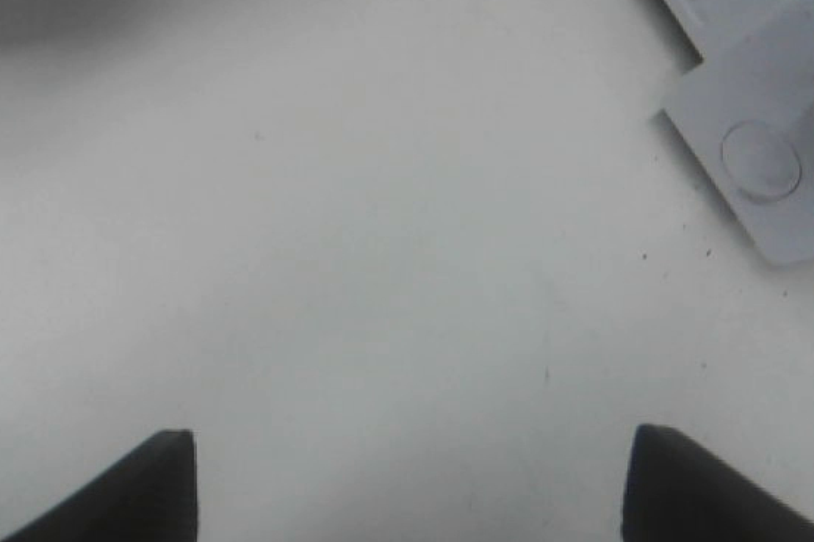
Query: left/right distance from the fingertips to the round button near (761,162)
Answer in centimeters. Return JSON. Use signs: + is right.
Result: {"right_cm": 14.6}
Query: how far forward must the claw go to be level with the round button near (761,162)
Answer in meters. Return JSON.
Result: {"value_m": 0.196}
